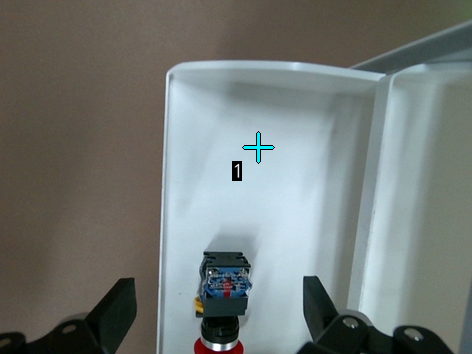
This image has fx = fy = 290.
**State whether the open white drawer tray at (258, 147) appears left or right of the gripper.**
Right.

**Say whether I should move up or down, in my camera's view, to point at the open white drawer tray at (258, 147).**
Up.

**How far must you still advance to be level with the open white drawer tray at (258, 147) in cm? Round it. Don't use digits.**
Seven centimetres.

